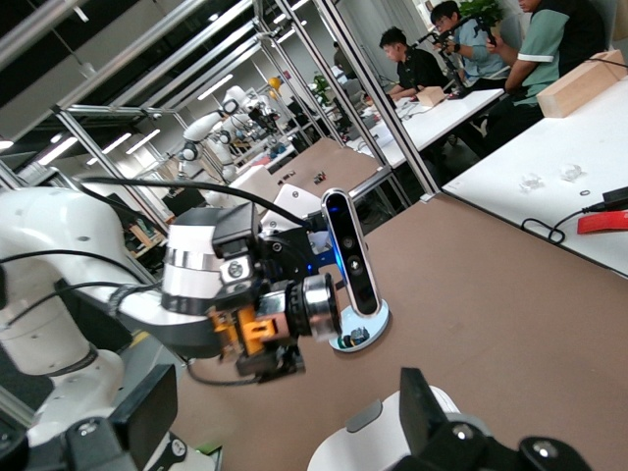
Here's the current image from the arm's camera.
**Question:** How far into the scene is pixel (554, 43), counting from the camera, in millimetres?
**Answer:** 2021 mm from the camera.

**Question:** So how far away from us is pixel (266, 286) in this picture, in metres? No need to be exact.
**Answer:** Depth: 0.34 m.

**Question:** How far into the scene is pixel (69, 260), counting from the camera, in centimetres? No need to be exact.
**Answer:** 44 cm, roughly.

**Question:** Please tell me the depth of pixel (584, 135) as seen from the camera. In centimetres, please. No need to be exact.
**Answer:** It's roughly 112 cm from the lens.

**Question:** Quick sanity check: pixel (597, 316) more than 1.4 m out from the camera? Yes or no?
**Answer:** No

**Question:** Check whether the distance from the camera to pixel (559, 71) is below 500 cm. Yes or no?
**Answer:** Yes

